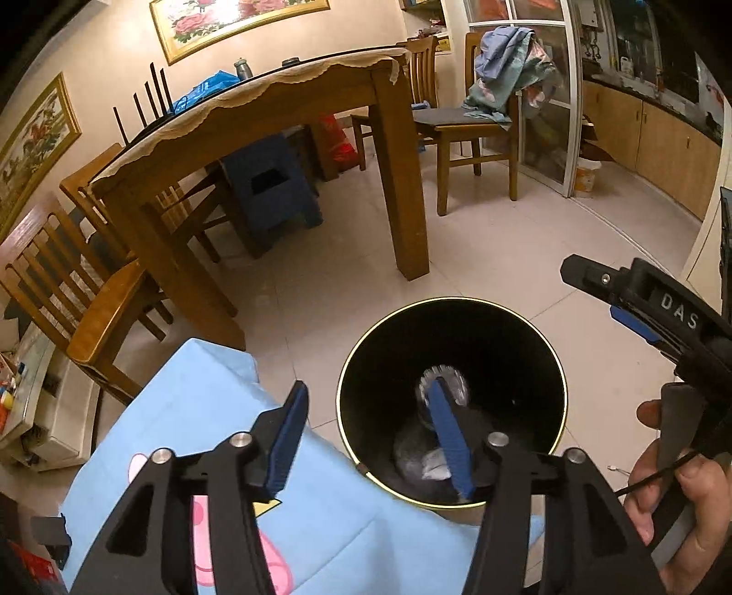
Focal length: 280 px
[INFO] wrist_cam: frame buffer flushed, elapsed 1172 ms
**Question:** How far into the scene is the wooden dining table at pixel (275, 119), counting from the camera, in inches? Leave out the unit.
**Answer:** 19

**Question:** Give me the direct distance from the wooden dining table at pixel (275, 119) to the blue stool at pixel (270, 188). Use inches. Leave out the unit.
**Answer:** 28

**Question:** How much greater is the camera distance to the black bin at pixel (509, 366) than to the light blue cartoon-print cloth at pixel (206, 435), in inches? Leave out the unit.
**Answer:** 4

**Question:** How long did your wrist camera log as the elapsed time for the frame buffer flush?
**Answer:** 1172 ms

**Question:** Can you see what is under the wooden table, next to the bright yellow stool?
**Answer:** The stool is blue, not yellow.

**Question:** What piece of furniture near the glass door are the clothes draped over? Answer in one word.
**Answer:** Chair

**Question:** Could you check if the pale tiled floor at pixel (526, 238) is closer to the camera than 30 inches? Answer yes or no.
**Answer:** No

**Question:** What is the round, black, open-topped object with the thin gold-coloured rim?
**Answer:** A trash bin

